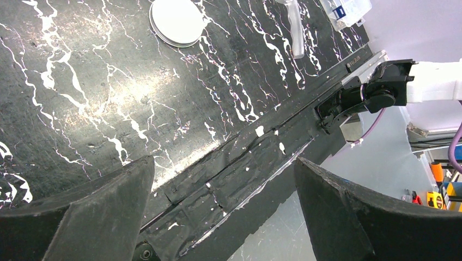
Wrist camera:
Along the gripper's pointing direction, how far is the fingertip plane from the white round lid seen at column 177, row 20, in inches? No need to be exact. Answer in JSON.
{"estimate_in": 11}
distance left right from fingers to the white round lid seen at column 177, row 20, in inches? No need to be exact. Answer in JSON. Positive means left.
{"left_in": 3}
